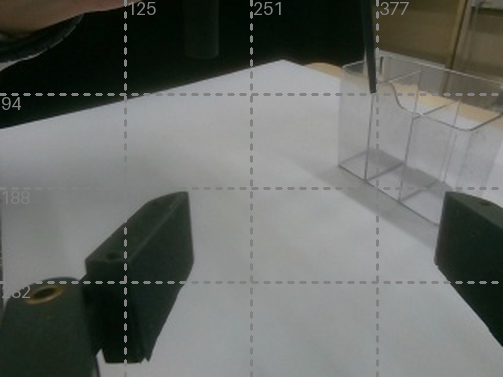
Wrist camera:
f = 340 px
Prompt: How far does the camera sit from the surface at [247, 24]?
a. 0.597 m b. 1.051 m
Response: b

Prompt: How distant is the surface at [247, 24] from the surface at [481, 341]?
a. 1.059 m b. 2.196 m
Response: a

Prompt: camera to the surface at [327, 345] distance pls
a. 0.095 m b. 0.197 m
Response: b

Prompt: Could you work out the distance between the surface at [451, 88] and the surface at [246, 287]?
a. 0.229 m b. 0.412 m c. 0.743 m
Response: a

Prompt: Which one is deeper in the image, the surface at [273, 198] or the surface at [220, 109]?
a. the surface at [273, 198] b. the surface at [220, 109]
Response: b

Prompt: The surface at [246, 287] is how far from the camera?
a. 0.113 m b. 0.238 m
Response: b

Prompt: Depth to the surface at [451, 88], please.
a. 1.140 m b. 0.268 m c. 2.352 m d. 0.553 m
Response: b

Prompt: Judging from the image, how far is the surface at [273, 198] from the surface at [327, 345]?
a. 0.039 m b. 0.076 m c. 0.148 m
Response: c

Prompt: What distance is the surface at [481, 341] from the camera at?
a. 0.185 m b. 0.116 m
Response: a

